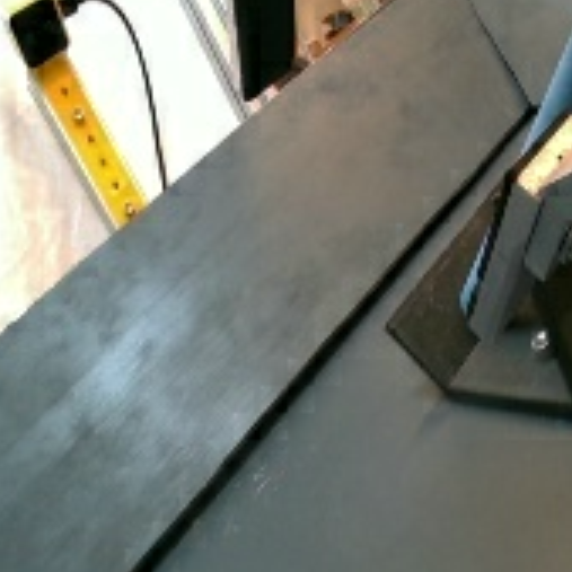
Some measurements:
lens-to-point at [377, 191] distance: 18.2 inches
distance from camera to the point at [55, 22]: 19.4 inches
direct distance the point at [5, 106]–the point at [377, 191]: 14.2 inches
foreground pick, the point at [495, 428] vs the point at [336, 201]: the point at [495, 428]
